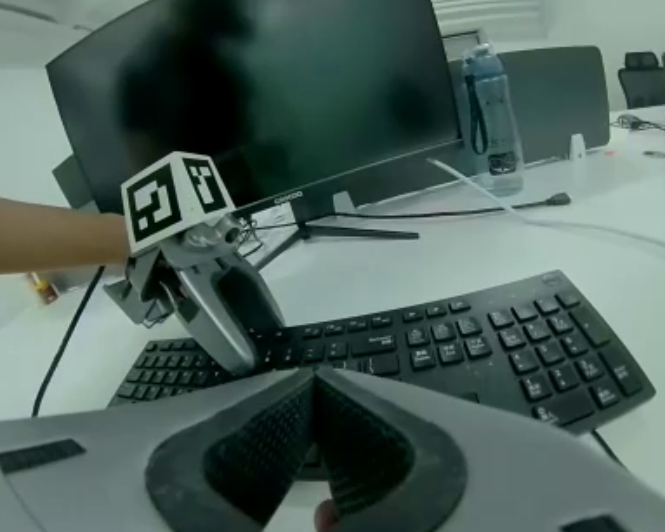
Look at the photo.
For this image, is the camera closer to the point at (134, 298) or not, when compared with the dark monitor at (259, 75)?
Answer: Yes
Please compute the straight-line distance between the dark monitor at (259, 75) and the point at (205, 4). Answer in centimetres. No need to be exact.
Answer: About 13 centimetres
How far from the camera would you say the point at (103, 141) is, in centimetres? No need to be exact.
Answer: About 29 centimetres
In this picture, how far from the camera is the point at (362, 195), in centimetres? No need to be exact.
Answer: About 54 centimetres
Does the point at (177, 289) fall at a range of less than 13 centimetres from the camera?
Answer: No
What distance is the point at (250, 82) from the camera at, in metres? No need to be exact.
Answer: About 0.30 metres
